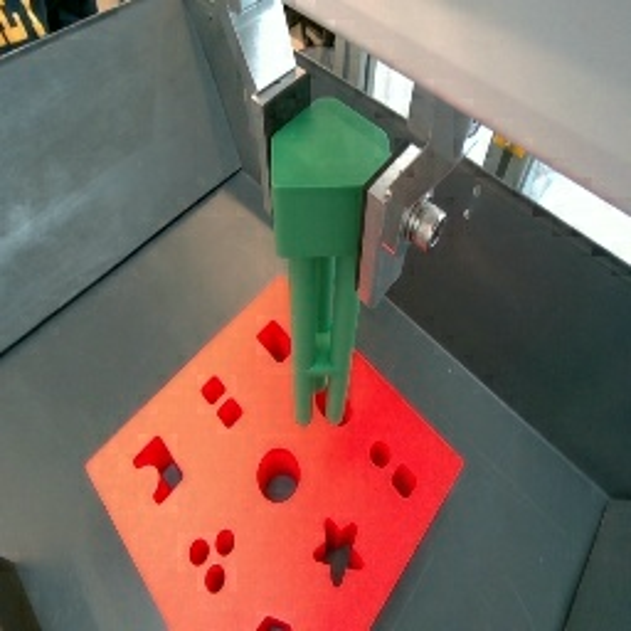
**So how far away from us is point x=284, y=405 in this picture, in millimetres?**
349 mm or so.

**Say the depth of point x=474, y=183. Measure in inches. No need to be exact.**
I'd estimate 13 in.

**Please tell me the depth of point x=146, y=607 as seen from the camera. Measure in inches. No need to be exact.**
About 12 in.

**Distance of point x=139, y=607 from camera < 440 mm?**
Yes.

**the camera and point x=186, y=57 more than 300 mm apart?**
Yes.

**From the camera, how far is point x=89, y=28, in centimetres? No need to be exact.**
About 46 cm from the camera.

